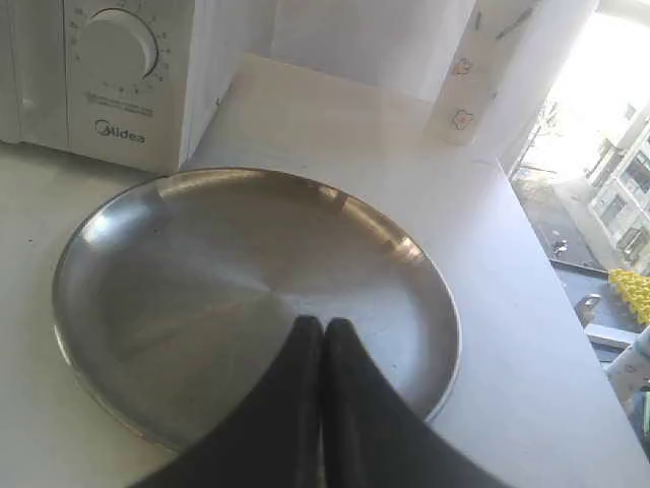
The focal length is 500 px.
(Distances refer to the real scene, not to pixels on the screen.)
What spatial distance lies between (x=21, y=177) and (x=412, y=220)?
0.337m

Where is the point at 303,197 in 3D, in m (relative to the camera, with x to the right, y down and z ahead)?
(-0.018, -0.022, 0.444)

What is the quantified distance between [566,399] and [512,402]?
4.6 centimetres

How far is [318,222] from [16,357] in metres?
0.239

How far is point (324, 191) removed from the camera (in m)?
0.451

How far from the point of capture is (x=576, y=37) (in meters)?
0.766

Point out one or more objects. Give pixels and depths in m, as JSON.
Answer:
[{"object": "tray", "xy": [203, 295], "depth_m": 0.339}, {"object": "bottle", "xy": [472, 81], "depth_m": 0.623}]

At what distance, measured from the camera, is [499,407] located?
0.334m

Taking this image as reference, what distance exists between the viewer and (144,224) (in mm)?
367

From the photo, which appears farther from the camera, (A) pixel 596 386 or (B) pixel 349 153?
(B) pixel 349 153

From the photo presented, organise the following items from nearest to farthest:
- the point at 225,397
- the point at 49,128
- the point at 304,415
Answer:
1. the point at 304,415
2. the point at 225,397
3. the point at 49,128

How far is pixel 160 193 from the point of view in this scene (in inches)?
15.03

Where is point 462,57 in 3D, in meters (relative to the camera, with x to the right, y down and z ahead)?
(0.171, -0.203, 0.620)

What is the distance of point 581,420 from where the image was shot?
0.343m

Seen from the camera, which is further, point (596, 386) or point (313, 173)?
point (313, 173)

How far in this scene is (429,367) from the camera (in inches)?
13.08

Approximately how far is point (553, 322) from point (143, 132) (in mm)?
363

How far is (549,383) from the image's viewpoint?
36.2 centimetres
